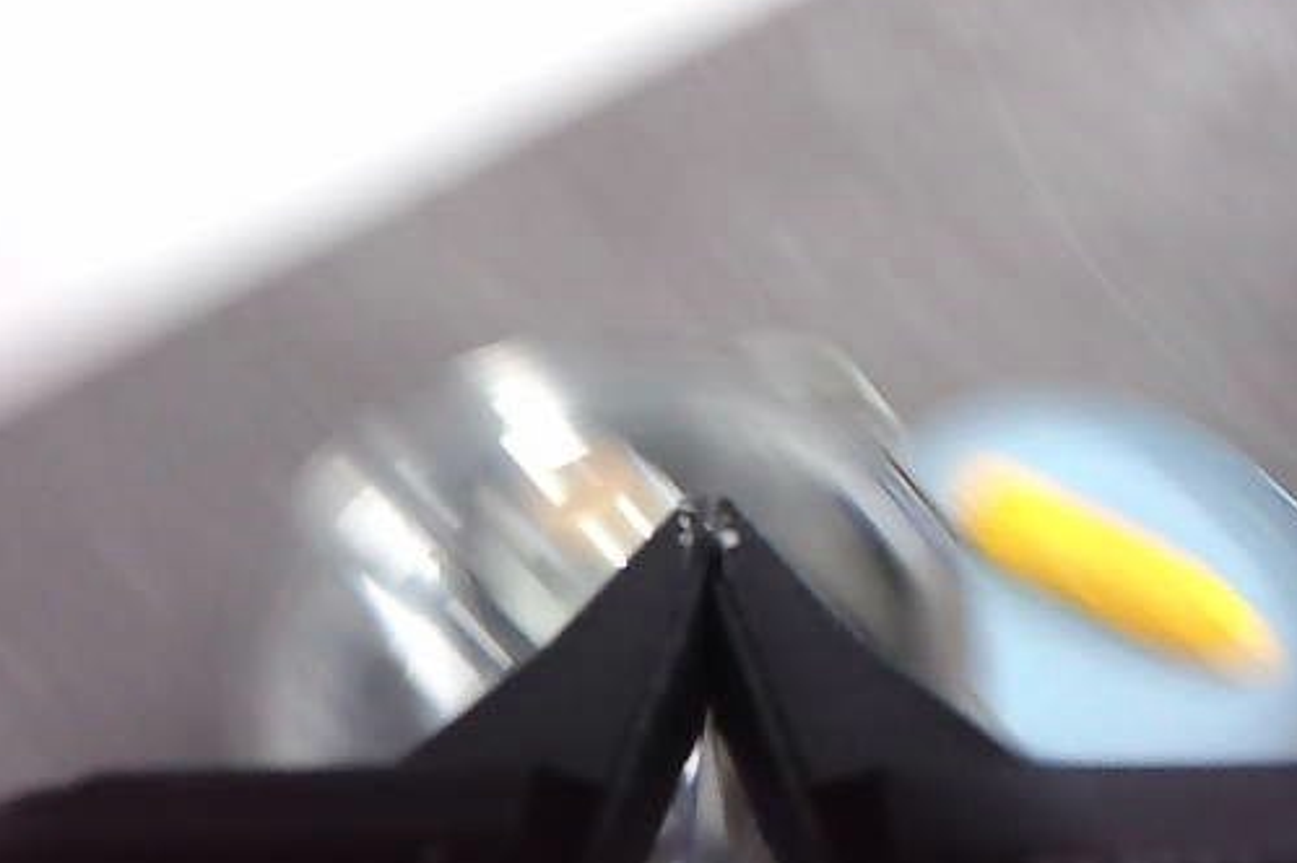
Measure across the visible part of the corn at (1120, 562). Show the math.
Actual span ≈ 4.4 cm
Edge pixels: (1093, 614), (1139, 529)
Apparent span = √((1139 - 1093)² + (614 - 529)²) = 97 px
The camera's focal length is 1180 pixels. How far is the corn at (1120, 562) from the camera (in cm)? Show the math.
Distance = focal length · actual span / apparent span = 1180 · 4.4 / 97 = 53.5 cm
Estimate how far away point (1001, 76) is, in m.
0.893
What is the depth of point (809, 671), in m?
0.091
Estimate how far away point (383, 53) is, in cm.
82.3
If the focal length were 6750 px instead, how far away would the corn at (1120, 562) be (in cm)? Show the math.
Distance = focal length · actual span / apparent span = 6750 · 4.4 / 97 = 306.2 cm
